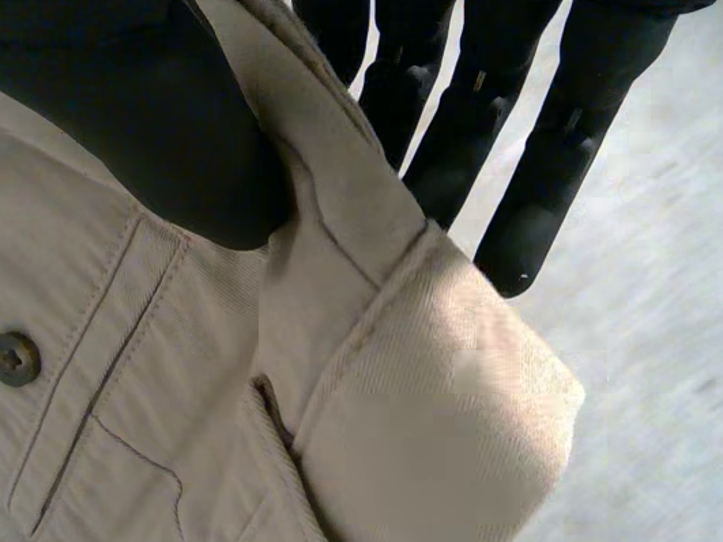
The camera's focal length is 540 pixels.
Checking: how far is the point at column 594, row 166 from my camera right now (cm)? It's roughly 75.0 centimetres from the lens.
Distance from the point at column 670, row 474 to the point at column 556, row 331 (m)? I'd say 0.190 metres.
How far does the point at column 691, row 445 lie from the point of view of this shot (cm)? The depth is 60.2 centimetres.
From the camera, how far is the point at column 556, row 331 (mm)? 627 millimetres, roughly.
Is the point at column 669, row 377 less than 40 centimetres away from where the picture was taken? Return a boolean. false
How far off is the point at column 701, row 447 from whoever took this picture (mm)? It's 604 millimetres away.
